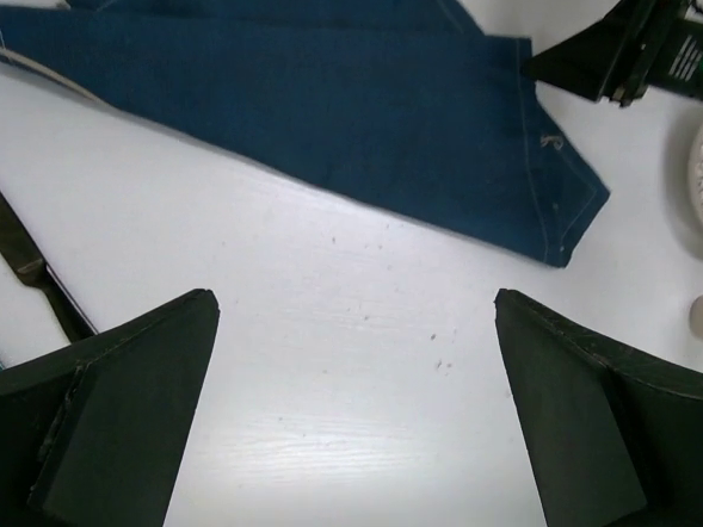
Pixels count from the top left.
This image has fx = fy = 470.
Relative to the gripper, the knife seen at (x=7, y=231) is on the left.
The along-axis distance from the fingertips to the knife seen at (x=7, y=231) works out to 5 in.
